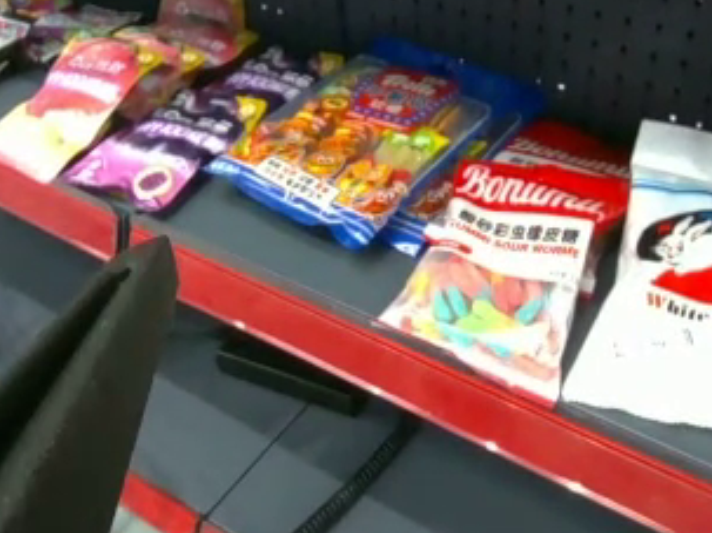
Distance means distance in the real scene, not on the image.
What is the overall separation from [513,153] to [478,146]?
3.2 centimetres

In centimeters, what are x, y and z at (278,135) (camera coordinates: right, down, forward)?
(-6.1, -10.6, 64.2)

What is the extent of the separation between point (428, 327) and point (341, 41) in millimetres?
390

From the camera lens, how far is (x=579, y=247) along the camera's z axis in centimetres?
49.7

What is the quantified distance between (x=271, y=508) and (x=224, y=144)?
436 millimetres

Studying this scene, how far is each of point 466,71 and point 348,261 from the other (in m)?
0.227

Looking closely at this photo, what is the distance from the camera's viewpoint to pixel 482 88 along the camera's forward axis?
0.668 meters

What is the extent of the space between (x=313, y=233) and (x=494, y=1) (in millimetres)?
259

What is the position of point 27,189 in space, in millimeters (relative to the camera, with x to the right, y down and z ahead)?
(-284, -66, 697)

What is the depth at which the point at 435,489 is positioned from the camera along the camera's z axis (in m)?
0.877

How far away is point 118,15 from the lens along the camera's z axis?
90.6 cm

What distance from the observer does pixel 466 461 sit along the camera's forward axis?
2.934 feet

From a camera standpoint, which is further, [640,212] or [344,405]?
[344,405]

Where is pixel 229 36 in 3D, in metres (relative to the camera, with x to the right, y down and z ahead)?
(-0.130, -0.239, 0.827)

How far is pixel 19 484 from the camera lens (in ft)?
0.264

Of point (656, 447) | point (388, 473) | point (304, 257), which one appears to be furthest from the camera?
point (388, 473)

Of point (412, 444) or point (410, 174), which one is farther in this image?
point (412, 444)

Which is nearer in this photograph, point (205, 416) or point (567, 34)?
point (567, 34)

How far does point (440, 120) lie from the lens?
0.638 meters

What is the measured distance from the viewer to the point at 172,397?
100.7cm

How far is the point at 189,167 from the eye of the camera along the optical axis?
64.9 cm

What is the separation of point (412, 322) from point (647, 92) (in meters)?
0.293

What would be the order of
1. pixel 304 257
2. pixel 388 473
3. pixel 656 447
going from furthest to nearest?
pixel 388 473, pixel 304 257, pixel 656 447
